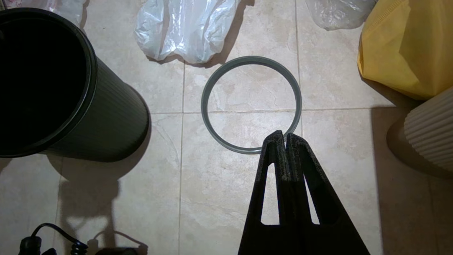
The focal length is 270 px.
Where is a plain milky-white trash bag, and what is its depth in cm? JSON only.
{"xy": [182, 28], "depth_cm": 69.4}
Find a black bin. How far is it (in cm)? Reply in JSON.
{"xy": [59, 88], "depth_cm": 54.0}
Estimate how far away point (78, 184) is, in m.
0.670
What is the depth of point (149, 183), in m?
0.669
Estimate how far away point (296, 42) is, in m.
0.719
